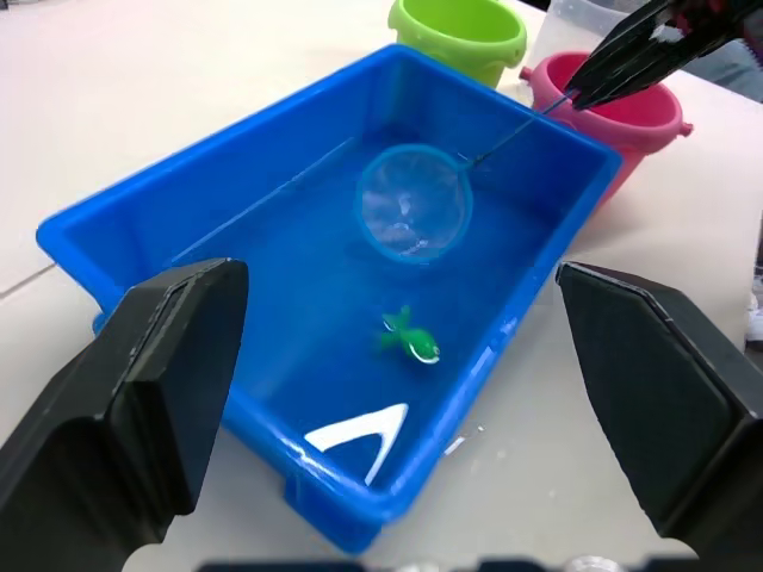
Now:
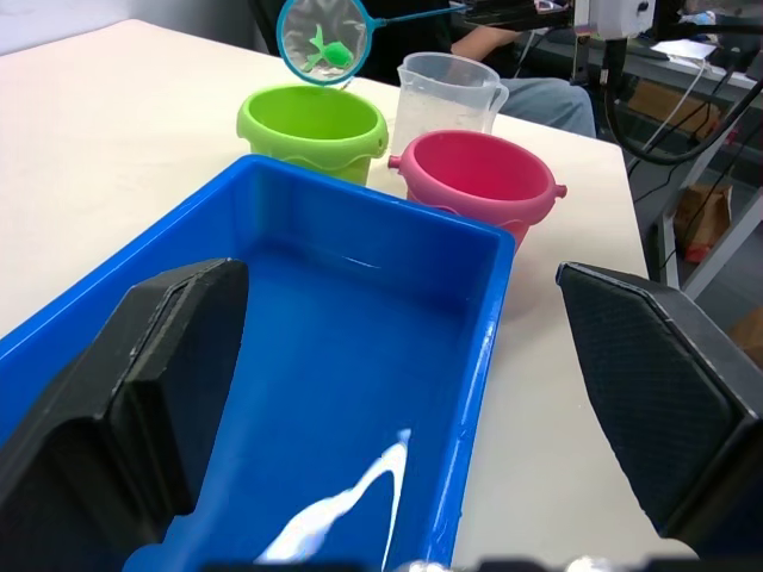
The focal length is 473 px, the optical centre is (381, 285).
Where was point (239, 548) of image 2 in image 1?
[359, 403]
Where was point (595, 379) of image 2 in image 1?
on the gripper
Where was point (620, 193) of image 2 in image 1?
out of view
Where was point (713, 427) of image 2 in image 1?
on the gripper
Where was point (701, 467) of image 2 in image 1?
on the gripper
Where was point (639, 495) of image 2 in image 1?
on the gripper
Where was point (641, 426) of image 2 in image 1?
on the gripper
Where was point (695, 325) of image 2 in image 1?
on the gripper
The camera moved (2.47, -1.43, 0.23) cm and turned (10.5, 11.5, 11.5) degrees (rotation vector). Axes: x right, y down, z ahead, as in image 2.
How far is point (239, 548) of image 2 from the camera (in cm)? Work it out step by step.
Match in image 1: (359, 403)
Lens distortion: small
Corrected for the turn = (359, 403) rotated by (-10.5, -11.5, -11.5) degrees = (293, 517)
Shift in x = 293 - 239 = 54 px
Pixels from centre = 293 - 381 = -88 px
Depth = (focal length * move right - pixels from centre * move ahead) / shift = (473 * 2.47 - (-88) * 0.23) / 54 = (1168.31 - (-20.24)) / 54 = 1188.55 / 54 = 22.0 cm
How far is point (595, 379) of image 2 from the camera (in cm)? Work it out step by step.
Match in image 1: it moves with the camera, so can't triangulate
Depth by eye ~ 8.6 cm
